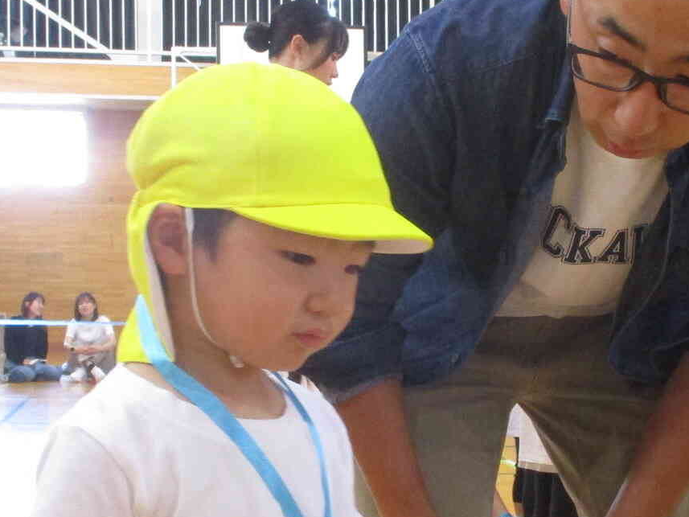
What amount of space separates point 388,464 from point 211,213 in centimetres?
46

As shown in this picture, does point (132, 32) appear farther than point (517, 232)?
Yes

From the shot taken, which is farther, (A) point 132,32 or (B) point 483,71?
(A) point 132,32

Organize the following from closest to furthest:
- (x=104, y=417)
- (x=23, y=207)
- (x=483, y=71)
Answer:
(x=104, y=417)
(x=483, y=71)
(x=23, y=207)

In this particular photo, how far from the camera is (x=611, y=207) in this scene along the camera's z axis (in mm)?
1426

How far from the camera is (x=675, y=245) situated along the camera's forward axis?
1382 mm

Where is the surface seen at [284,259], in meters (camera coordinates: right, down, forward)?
(-0.05, 0.00, 1.03)

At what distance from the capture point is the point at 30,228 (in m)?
13.7

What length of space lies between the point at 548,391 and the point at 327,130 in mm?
637

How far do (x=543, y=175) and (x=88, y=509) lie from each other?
0.66 meters

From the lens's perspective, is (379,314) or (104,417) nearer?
(104,417)

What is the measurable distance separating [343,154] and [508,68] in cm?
36

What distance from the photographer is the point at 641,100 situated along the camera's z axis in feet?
3.83

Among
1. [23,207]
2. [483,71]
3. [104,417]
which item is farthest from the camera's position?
[23,207]

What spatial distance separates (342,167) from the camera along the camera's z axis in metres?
1.03

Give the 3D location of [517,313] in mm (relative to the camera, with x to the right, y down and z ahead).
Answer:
(211, 68, 1508)

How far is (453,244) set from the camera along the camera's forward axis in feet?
4.67

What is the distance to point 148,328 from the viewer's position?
1076mm

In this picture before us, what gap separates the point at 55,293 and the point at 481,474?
12680 mm

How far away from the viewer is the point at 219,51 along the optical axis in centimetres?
1299

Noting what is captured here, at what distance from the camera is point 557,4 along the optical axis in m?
1.35

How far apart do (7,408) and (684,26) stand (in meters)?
8.06

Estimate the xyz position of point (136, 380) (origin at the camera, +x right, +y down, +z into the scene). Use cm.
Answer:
(-17, 10, 103)
